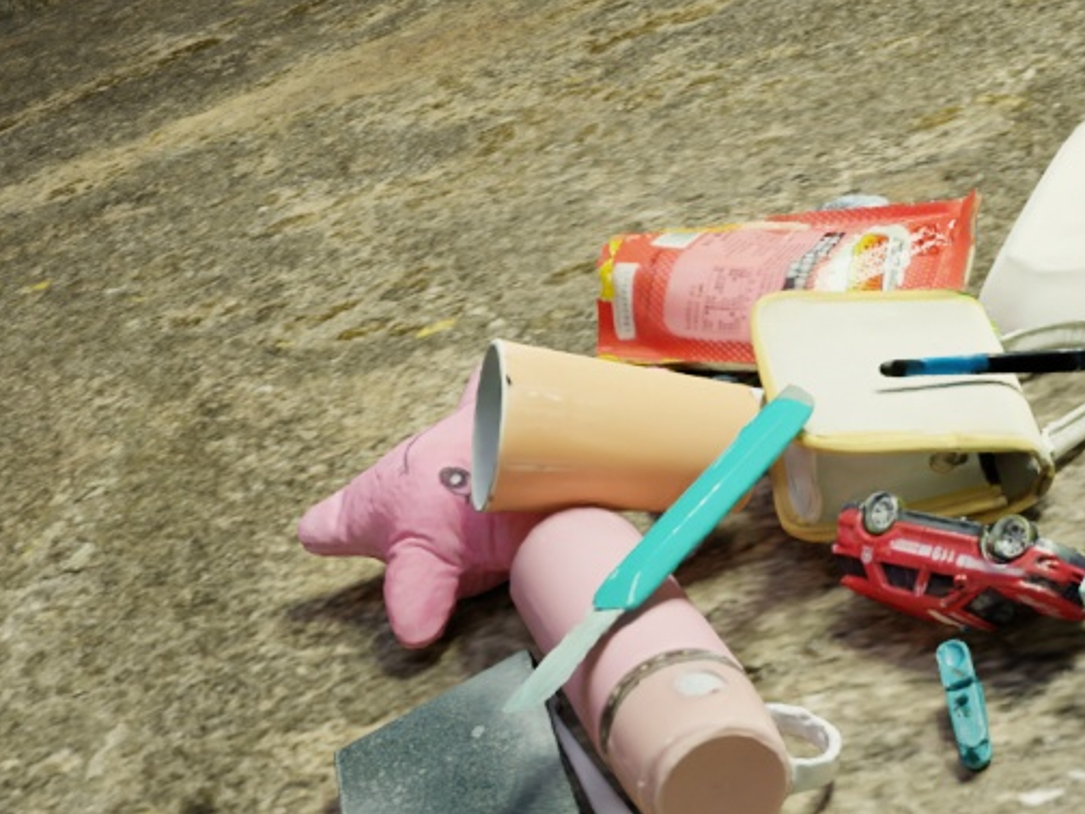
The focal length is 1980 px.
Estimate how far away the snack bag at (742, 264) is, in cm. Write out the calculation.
Edge pixels: (596, 313), (971, 264)
Actual size ~ 20.7 cm
Size in pixels = sqrt((971 - 596)**2 + (313 - 264)**2) = 378 px
Distance = focal length * actual size / size in pixels = 1980 * 20.7 / 378 = 108.4 cm
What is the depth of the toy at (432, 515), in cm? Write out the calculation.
Edge pixels: (296, 539), (490, 382)
Actual size ~ 12.3 cm
Size in pixels = sqrt((490 - 296)**2 + (539 - 382)**2) = 250 px
Distance = focal length * actual size / size in pixels = 1980 * 12.3 / 250 = 97.4 cm
